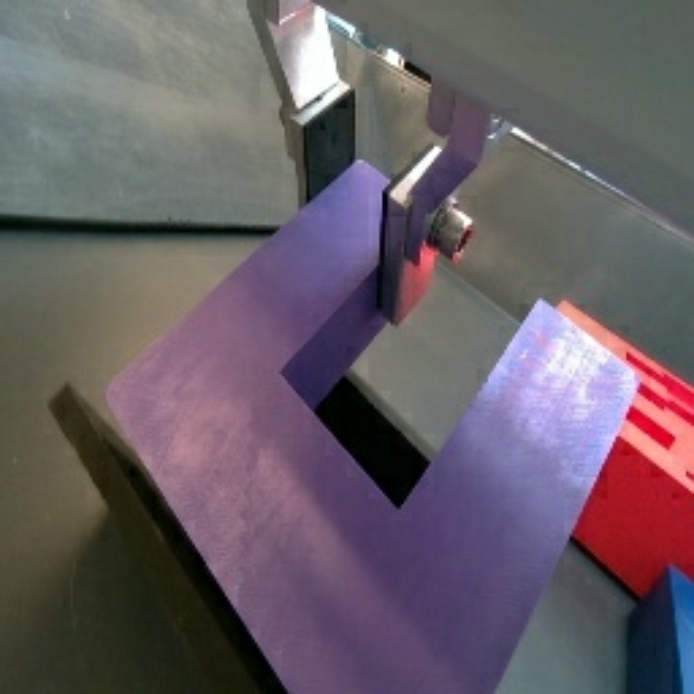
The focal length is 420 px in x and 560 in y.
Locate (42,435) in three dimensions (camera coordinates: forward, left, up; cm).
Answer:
(14.8, 10.5, -2.3)

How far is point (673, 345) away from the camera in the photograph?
0.44 metres

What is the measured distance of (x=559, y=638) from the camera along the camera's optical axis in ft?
0.59

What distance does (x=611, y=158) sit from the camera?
7.8 cm

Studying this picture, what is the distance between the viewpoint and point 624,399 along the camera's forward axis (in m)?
0.14

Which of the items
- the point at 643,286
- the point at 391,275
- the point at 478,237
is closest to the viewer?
the point at 391,275

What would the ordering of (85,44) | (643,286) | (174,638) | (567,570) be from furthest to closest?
(643,286)
(85,44)
(567,570)
(174,638)

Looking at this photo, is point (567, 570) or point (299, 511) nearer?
point (299, 511)

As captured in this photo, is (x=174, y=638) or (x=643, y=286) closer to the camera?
(x=174, y=638)

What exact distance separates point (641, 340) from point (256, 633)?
19.53 inches

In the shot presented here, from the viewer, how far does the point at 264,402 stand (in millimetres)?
142

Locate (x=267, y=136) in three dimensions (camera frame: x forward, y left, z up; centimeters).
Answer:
(39.3, 6.7, 14.7)

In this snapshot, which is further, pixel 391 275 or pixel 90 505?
pixel 391 275

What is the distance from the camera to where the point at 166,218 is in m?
0.29

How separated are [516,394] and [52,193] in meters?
0.25

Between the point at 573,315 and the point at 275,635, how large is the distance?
370 mm

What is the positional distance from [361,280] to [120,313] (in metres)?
0.13

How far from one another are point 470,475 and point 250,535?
6.7 cm

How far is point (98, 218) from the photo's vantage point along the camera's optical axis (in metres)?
0.26

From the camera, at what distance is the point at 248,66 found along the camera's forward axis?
389 mm

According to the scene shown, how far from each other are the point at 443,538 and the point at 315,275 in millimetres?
86

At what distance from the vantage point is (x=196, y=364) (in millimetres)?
149

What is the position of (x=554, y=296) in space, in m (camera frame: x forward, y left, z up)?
(0.496, -0.254, 0.044)
